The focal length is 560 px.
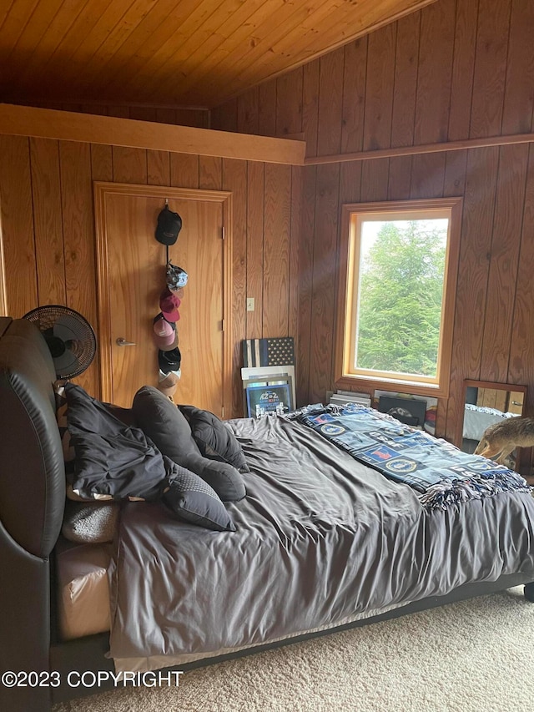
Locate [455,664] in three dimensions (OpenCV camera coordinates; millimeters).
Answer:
(716, 1170, 2111)

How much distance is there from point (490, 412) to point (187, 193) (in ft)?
8.56

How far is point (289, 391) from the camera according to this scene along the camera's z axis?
452 cm

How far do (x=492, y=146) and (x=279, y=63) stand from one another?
1657 millimetres

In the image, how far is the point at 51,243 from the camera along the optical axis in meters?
3.66

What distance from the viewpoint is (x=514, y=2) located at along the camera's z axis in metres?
3.42

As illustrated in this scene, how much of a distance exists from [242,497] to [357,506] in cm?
46

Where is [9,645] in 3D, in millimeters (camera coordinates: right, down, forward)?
(-773, 870, 1674)

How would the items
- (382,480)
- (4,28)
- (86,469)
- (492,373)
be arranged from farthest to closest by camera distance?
(492,373)
(4,28)
(382,480)
(86,469)

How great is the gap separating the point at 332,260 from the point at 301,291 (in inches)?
14.3

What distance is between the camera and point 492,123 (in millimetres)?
3598

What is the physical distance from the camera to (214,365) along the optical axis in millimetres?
4309

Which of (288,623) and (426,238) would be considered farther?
(426,238)

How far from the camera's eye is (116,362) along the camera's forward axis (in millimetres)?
3969

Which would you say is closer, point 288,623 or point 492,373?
point 288,623

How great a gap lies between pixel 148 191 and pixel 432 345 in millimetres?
2318

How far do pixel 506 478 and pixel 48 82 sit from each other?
3.85 metres

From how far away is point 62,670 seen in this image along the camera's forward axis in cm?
174

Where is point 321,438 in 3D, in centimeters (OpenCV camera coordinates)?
(30, 45, 303)

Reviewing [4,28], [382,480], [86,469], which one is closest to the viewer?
[86,469]

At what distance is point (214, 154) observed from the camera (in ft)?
13.3

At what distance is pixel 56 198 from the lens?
3.63 metres

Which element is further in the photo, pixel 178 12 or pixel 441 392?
pixel 441 392
